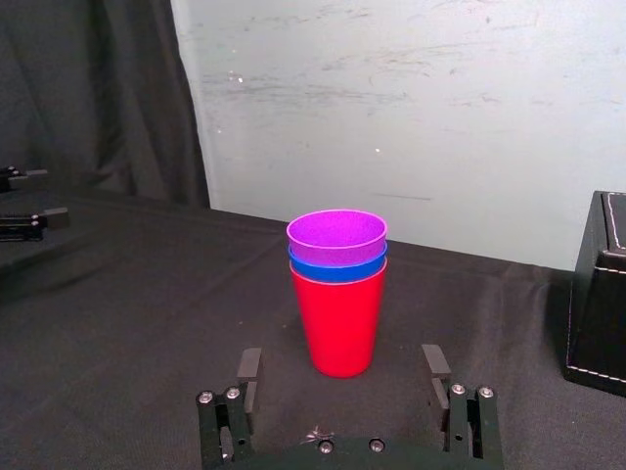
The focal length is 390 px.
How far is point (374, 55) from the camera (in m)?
0.675
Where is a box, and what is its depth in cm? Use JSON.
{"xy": [599, 295], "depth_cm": 22.2}
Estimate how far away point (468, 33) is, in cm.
59.4
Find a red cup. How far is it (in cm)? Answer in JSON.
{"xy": [341, 317], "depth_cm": 23.8}
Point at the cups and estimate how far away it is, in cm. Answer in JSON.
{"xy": [341, 372], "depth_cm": 26.5}
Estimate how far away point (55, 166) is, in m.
0.774
